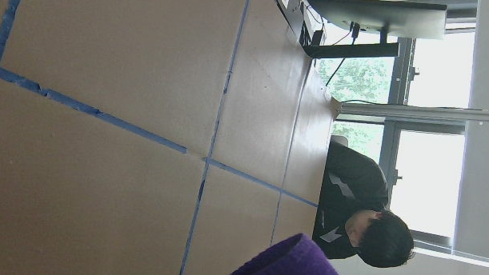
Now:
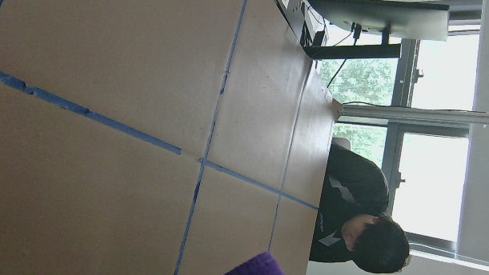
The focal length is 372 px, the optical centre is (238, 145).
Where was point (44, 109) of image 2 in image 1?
[57, 111]
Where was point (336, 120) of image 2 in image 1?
[335, 118]
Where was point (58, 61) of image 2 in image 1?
[70, 64]
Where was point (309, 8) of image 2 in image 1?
[307, 7]
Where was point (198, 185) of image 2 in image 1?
[202, 183]
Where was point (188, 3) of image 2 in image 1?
[193, 5]
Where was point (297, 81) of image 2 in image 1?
[297, 81]
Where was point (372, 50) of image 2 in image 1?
[370, 49]
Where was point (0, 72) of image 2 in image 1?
[15, 74]
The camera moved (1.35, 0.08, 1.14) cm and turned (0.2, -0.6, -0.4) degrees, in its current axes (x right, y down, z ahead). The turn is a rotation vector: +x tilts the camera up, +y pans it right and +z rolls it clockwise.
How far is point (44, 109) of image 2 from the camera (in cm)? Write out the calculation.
In image 1: (57, 111)
Lens distortion: small
Without the rotation = (57, 111) rotated by (-0.2, 0.6, 0.4) degrees = (62, 111)
Shift in x = 62 - 44 = 18 px
Pixels from centre = 62 - 238 = -176 px
Depth = (focal length * move right - pixels from centre * move ahead) / shift = (372 * 1.35 - (-176) * 1.14) / 18 = (502.2 - (-200.64)) / 18 = 702.84 / 18 = 39.0 cm
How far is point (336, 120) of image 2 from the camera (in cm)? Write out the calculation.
In image 1: (335, 118)
Lens distortion: small
Without the rotation = (335, 118) rotated by (-0.2, 0.6, 0.4) degrees = (339, 120)
Shift in x = 339 - 336 = 3 px, too small to triangulate
Depth ~ 144.9 cm
